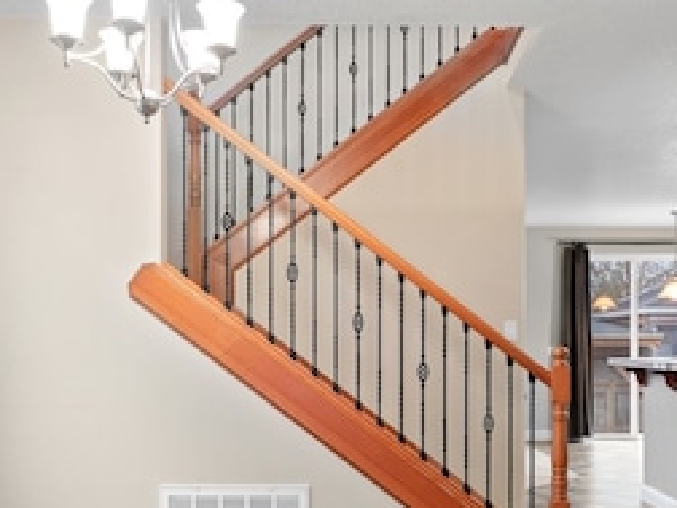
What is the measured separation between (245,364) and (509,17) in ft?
6.39

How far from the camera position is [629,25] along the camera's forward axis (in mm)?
4396

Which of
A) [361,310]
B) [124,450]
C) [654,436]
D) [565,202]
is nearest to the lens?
[124,450]

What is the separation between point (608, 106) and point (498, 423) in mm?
2082

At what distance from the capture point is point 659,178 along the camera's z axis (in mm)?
8359

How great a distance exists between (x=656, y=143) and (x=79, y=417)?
4684 millimetres

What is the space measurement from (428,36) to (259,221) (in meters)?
1.67

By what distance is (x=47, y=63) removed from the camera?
437 cm

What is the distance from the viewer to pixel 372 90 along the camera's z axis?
6.02 m

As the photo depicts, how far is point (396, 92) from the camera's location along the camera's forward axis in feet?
20.0

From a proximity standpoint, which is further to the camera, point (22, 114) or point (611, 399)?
point (611, 399)

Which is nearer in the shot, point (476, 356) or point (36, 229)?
point (36, 229)

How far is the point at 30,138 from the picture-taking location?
4.34m

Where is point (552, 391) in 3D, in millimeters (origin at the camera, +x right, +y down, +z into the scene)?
(985, 635, 4246)

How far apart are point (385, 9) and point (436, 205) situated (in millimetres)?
1591

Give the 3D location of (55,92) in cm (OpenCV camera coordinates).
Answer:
(-127, -71, 435)

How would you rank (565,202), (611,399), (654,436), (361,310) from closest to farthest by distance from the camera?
(361,310)
(654,436)
(565,202)
(611,399)

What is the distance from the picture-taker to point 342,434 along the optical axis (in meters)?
4.16

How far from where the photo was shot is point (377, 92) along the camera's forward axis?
19.9 feet

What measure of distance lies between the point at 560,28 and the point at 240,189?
233 centimetres

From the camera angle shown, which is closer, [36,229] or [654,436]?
[36,229]

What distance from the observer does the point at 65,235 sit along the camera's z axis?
14.1ft

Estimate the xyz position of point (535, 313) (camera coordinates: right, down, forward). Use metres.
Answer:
(2.50, 0.76, 11.75)
